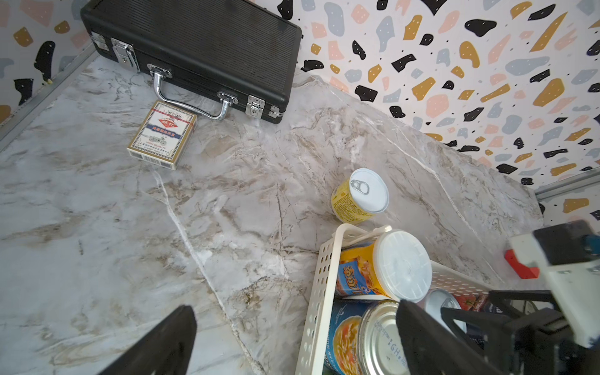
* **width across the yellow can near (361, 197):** 7 cm.
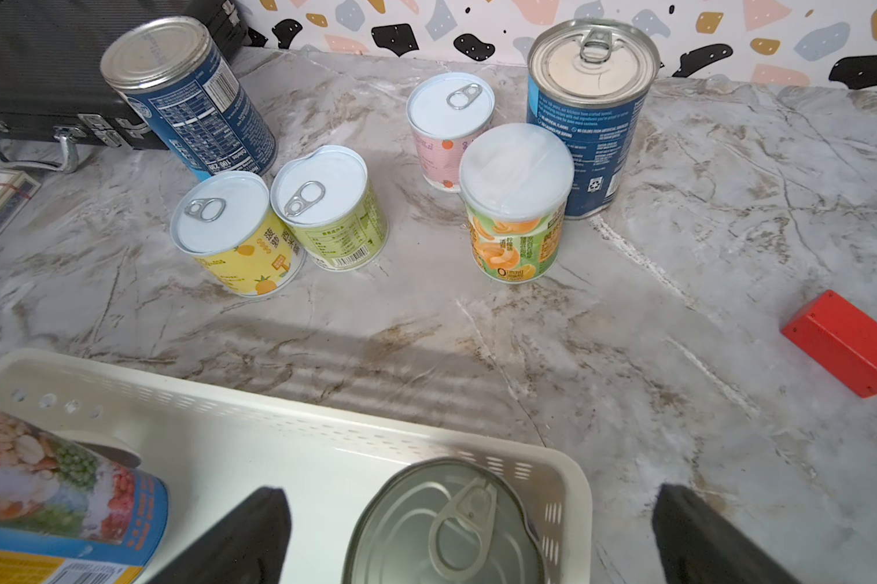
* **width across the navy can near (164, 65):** 8 cm.
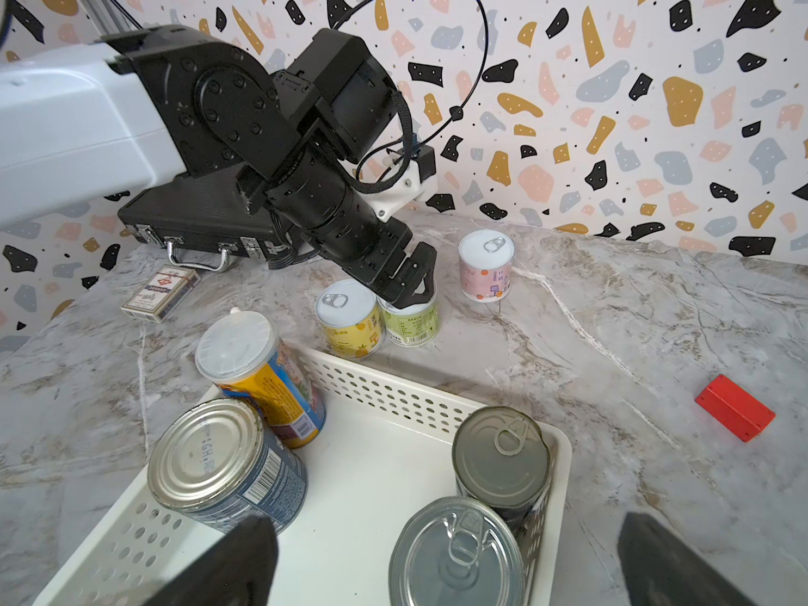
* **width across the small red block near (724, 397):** 4 cm.
